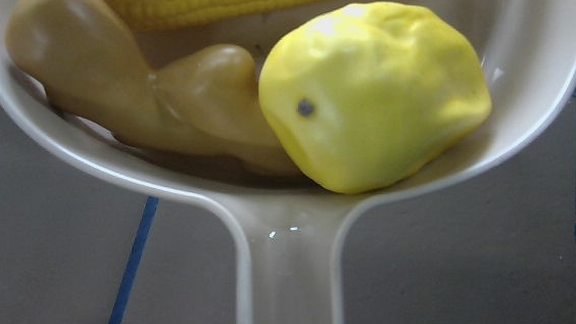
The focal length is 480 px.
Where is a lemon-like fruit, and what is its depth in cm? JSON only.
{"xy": [373, 87], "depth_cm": 15.6}
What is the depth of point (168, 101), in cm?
18.2
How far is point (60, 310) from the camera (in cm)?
39.3
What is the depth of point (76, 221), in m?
0.41
